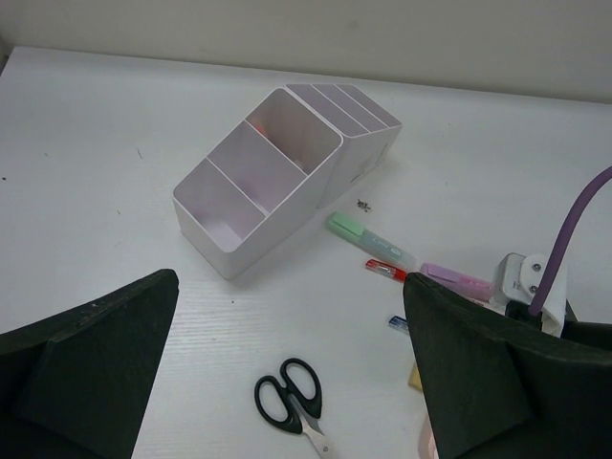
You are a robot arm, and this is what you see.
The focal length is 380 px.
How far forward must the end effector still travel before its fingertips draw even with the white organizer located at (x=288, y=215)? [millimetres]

182 millimetres

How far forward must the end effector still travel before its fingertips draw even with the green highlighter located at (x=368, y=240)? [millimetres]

202 millimetres

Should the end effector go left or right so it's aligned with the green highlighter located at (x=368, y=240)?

right

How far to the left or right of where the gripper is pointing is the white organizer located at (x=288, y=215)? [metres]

0.010 metres left

